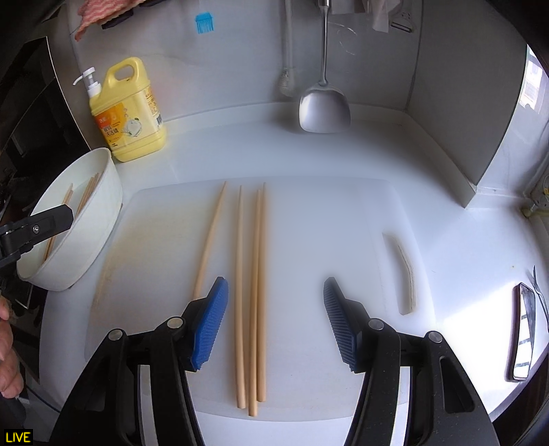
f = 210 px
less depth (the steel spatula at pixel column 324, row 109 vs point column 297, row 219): Point column 297, row 219
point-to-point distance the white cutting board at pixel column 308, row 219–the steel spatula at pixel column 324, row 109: 22.6 cm
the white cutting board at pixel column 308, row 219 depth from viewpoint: 23.2 cm
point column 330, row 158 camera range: 31.2 cm
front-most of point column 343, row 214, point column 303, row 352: Point column 303, row 352
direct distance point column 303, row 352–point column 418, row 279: 14.1 cm
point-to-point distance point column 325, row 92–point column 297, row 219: 24.9 cm
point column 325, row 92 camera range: 29.9 cm
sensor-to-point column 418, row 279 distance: 18.4 cm
